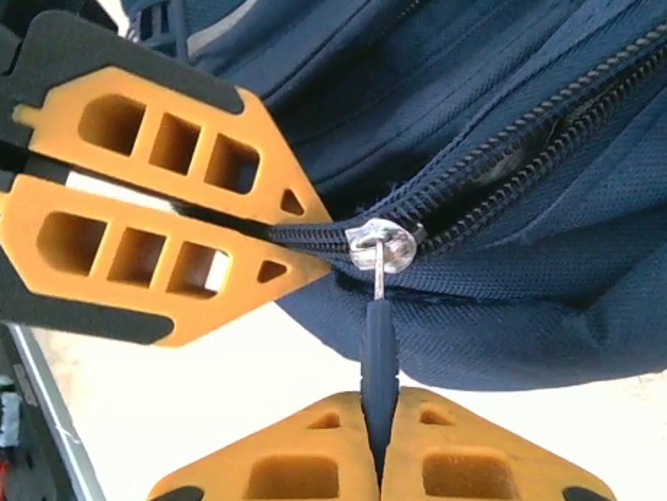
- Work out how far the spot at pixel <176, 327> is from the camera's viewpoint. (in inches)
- 4.6 in.
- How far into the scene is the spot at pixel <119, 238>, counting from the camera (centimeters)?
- Roughly 11.1 cm.
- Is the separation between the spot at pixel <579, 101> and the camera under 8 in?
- Yes.
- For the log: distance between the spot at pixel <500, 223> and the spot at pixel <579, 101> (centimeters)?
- About 2.7 cm.
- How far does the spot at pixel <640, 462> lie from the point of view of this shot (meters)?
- 0.160 m from the camera.
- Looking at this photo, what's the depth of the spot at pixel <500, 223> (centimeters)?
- 10.9 cm from the camera.
